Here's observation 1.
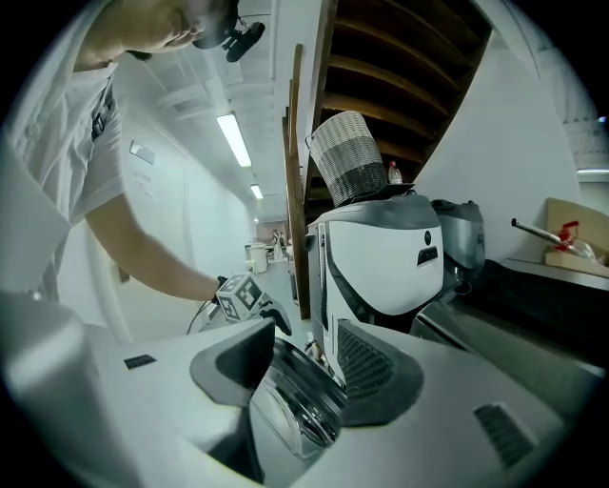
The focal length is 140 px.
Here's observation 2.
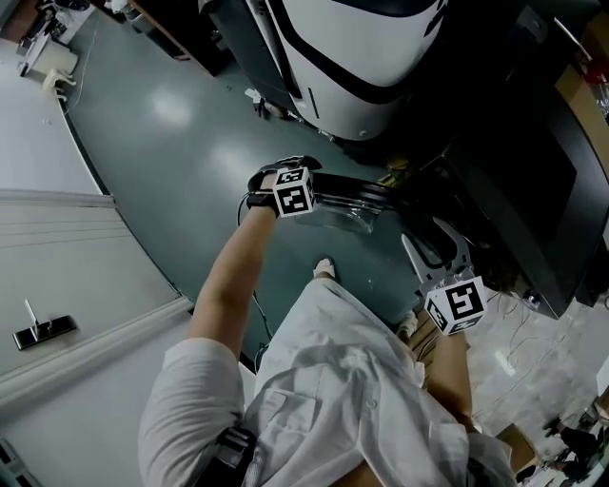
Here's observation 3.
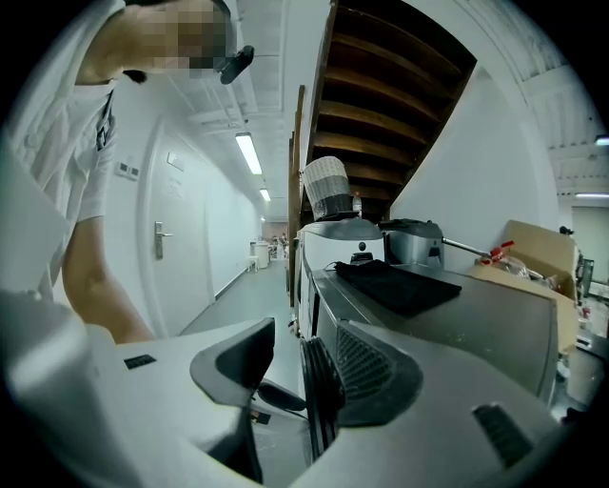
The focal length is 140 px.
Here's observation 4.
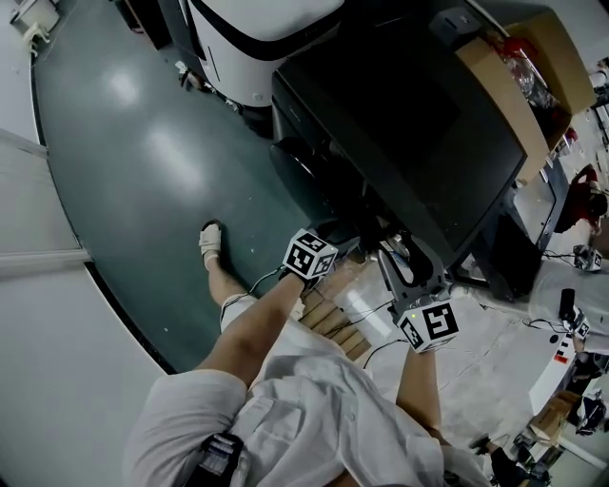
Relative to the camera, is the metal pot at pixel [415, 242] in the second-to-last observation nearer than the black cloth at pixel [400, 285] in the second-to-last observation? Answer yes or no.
no
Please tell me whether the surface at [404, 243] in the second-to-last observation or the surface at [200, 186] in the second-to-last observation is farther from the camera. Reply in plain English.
As for the surface at [404, 243] in the second-to-last observation and the surface at [200, 186] in the second-to-last observation, the farther away is the surface at [200, 186] in the second-to-last observation.
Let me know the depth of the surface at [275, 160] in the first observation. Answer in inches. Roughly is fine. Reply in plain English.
Measured from the camera, the surface at [275, 160] in the first observation is 102 in away.
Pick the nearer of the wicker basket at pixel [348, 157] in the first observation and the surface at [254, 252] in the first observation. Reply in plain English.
Of the two, the wicker basket at pixel [348, 157] in the first observation and the surface at [254, 252] in the first observation, the one nearest the camera is the wicker basket at pixel [348, 157] in the first observation.
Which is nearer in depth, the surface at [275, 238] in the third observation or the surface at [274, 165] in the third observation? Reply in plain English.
In the comparison between the surface at [275, 238] in the third observation and the surface at [274, 165] in the third observation, the closer to the camera is the surface at [274, 165] in the third observation.
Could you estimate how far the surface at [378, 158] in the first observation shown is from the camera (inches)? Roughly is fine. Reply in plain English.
The surface at [378, 158] in the first observation shown is at a depth of 23 in.
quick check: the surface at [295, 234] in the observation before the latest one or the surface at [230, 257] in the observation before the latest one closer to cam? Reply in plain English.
Between the surface at [295, 234] in the observation before the latest one and the surface at [230, 257] in the observation before the latest one, the one more in the foreground is the surface at [295, 234] in the observation before the latest one.
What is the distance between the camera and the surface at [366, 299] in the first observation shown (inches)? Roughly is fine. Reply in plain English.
Looking through the camera, the surface at [366, 299] in the first observation shown is about 18 in away.
